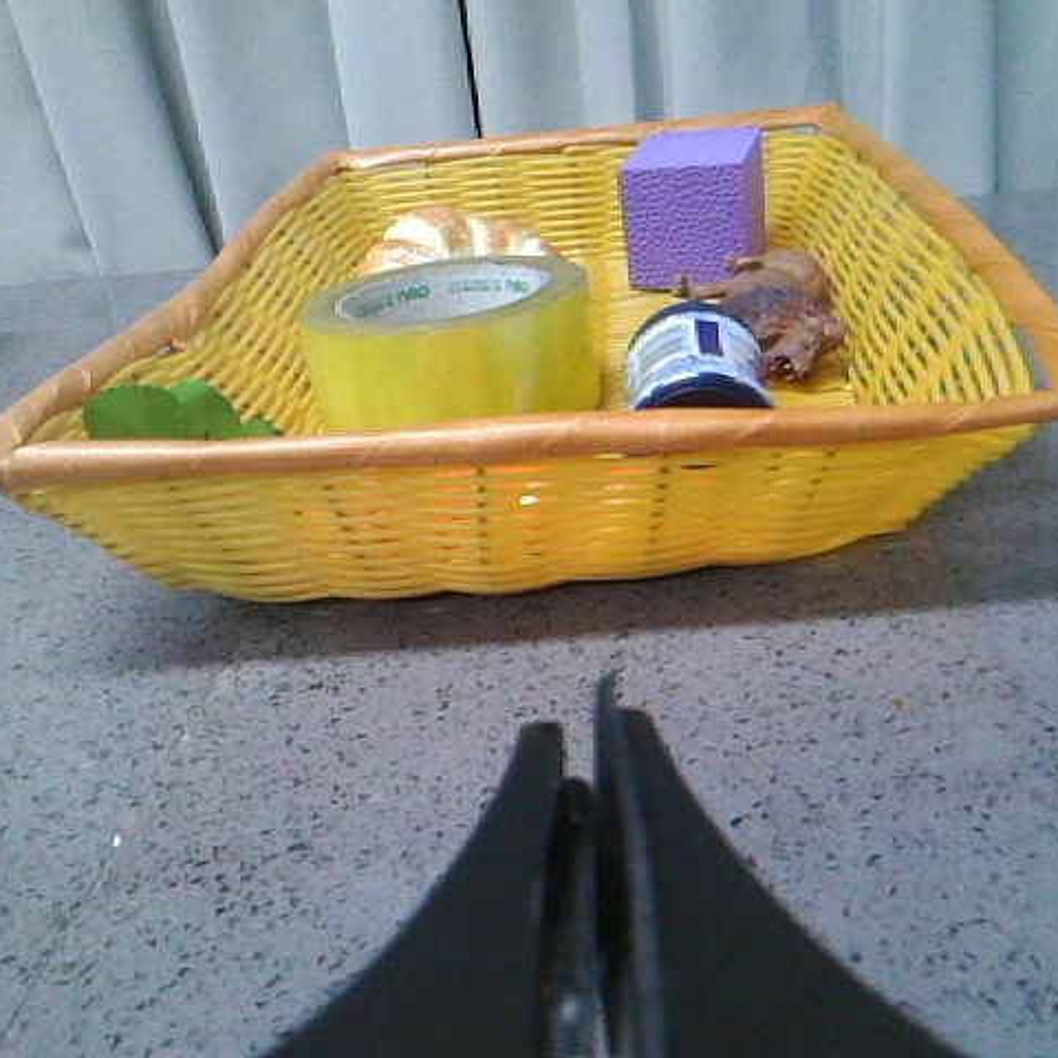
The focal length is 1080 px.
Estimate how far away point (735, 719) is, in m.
0.26
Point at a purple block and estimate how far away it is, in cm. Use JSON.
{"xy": [693, 203], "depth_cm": 50.7}
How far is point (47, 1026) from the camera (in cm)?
19.8
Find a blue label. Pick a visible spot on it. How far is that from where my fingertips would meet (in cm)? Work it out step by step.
Where the fingertips would meet: at (596, 801), depth: about 11.7 cm
Blue label: at (697, 362), depth: about 31.6 cm
Ahead = object depth - fingertip depth = 31.6 - 11.7 = 19.9 cm
Right of the fingertips: about 3.5 cm
Down from the fingertips: about -7.3 cm
Straight-line distance = sqrt(ahead^2 + right^2 + down^2) = sqrt(19.9^2 + 3.5^2 + (-7.3)^2) = 21.5 cm
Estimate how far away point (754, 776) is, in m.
0.24
